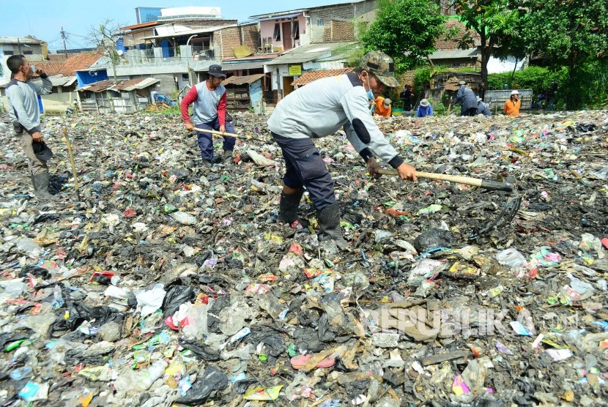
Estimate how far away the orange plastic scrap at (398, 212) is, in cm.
462.1
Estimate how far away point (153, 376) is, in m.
2.570
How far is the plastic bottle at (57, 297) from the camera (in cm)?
333.1
